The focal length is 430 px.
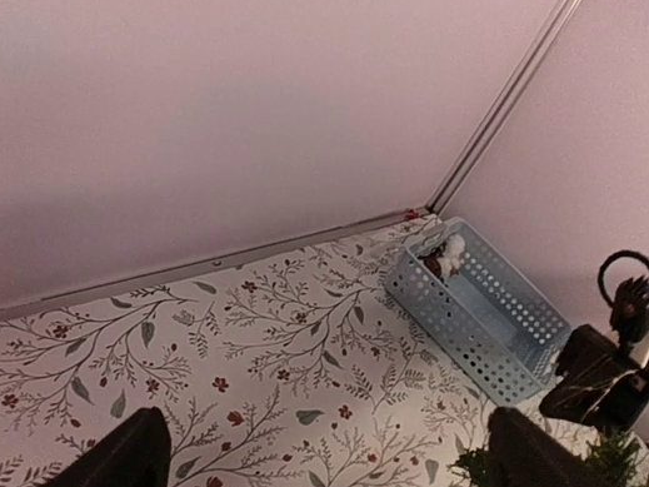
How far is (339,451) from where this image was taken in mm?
416

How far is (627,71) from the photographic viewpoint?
1.949ft

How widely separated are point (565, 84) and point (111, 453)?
0.86 m

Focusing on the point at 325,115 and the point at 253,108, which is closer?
the point at 253,108

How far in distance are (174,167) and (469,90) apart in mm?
513

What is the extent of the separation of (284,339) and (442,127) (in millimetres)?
453

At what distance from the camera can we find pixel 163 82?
325 mm

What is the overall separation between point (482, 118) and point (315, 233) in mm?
413

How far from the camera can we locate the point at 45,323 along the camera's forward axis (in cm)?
36.8

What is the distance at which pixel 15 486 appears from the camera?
9.86 inches

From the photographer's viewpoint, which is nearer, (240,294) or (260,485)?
(260,485)

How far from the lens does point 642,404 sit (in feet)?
0.94

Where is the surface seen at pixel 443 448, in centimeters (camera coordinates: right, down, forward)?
(14.3, 25.1, 46.7)

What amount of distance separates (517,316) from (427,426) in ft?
1.07

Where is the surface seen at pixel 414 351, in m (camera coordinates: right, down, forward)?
(0.124, 0.149, 0.570)

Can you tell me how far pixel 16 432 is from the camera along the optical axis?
0.28 m

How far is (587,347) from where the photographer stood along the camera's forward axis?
325mm

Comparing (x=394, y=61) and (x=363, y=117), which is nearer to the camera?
(x=394, y=61)

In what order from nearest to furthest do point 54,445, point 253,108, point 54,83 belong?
1. point 54,83
2. point 54,445
3. point 253,108

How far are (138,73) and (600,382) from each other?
456 mm

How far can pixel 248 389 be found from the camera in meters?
0.43

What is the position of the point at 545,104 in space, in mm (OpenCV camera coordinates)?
(432, -266, 723)

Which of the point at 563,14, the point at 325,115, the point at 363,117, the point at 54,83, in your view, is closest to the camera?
the point at 54,83
